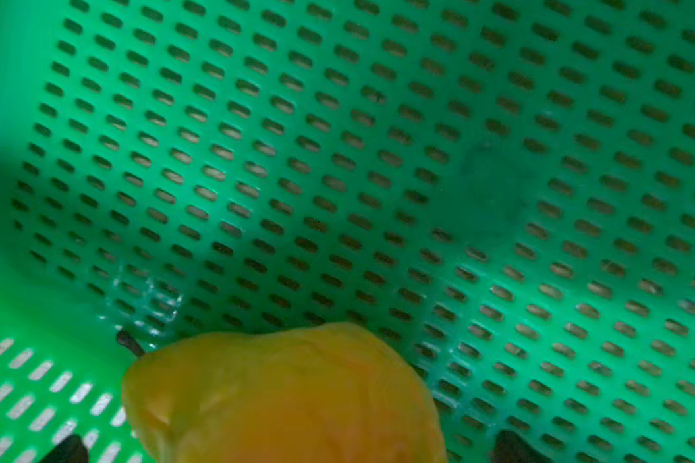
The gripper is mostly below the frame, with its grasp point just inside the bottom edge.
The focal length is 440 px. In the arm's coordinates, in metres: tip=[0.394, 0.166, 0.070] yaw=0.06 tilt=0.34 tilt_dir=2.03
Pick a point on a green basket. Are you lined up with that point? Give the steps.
Green basket: pixel (496, 90)
Going straight down, the gripper lands at: (294, 458)
Offset right in the picture ≈ 0.050 m
Offset up in the picture ≈ 0.076 m
Picture right, in the arm's axes = (cos(yaw), sin(yaw)) = (cos(0.06), sin(0.06)) = (0.998, 0.060)
Picture up, in the arm's axes = (-sin(yaw), cos(yaw)) = (-0.060, 0.998)
Move = offset right × picture right + offset up × picture up = 0.050 × (0.998, 0.060) + 0.076 × (-0.060, 0.998) = (0.045, 0.079) m
Goal = tip + move = (0.394, 0.166) + (0.045, 0.079) = (0.439, 0.245) m
Distance to move = √(0.045² + 0.079²) = 0.091 m
Lined up (within 0.02 m)? 0.091 ≥ 0.02, so no
